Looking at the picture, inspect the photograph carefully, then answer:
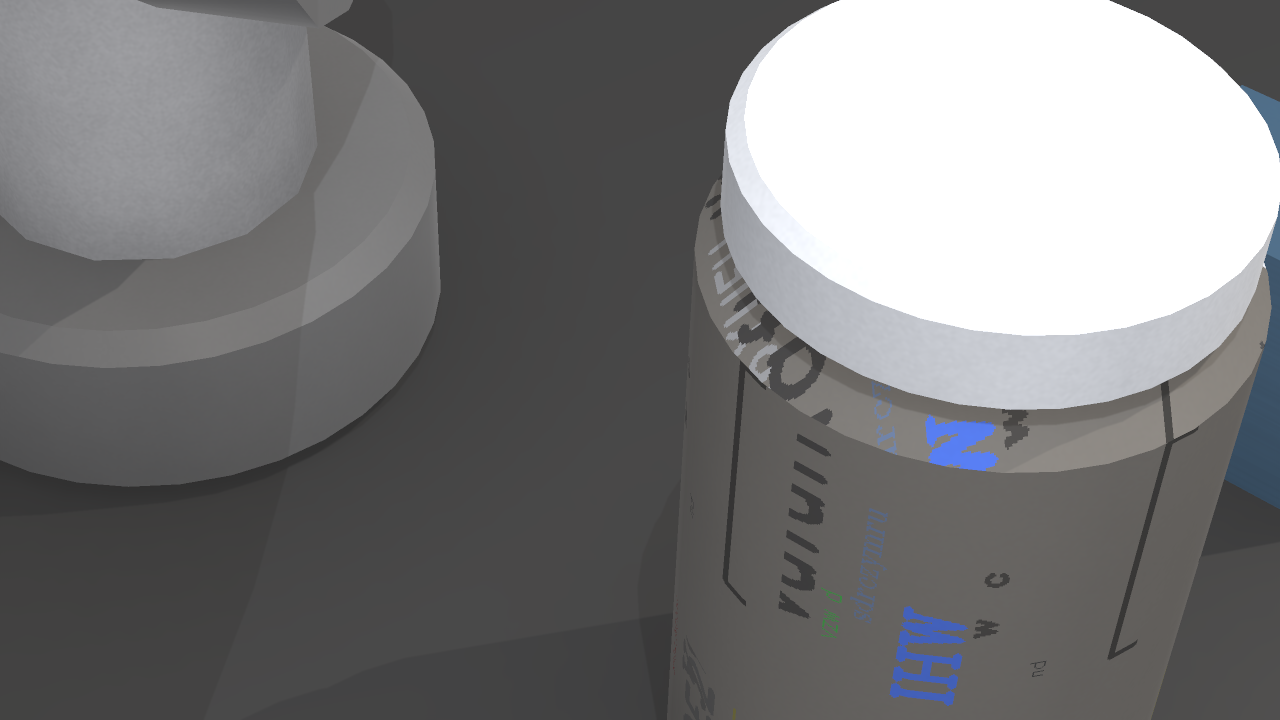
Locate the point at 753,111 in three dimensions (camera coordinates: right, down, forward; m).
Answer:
(0.013, -0.028, 0.260)

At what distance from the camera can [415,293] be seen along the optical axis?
0.385 m

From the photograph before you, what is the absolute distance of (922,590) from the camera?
264 mm

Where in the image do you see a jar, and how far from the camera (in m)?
[964, 363], 0.242 m

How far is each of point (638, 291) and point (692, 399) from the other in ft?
0.438

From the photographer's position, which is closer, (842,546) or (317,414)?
(842,546)

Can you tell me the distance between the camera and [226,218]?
0.365 m

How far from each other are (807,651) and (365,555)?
0.358 ft

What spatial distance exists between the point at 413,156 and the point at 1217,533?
0.479 ft

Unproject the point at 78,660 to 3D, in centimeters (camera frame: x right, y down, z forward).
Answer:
(-8.5, 4.6, 35.2)

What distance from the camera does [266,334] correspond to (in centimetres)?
35.8

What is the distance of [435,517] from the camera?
1.229 ft

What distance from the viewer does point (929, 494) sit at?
0.830 ft

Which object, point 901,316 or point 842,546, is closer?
point 901,316

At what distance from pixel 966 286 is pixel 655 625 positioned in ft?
0.437

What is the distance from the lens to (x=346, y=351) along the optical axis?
0.372m

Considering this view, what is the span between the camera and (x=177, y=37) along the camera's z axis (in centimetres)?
33.8

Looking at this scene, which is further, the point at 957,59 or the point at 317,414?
the point at 317,414
